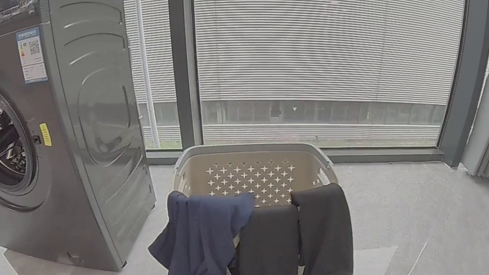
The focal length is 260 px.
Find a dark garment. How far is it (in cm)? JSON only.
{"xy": [325, 225], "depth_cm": 48.7}
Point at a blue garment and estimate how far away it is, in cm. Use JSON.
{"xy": [194, 246], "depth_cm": 50.3}
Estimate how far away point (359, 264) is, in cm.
72.9
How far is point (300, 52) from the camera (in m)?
1.15
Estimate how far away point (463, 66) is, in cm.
108.3
